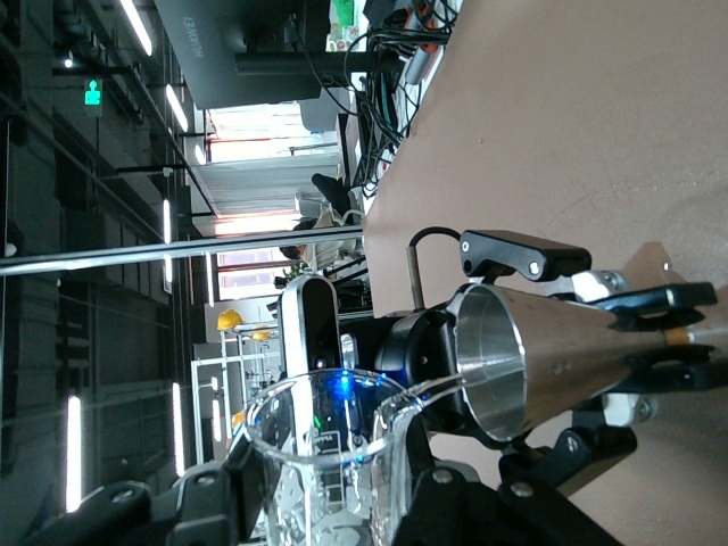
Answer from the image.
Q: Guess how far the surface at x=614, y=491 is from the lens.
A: 0.374 m
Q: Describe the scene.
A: The photo is turned sideways and shows an indoor workspace with a large tan surface, a monitor and tangled cables. Black gripper parts are in the foreground, along with a metal cup and a clear container. Behind them are bright windows, long ceiling lights and a person sitting in the background.
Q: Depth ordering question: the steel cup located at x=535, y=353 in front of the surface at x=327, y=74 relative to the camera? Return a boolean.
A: True
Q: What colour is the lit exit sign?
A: The lit sign is green.
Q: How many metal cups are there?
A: Just one.
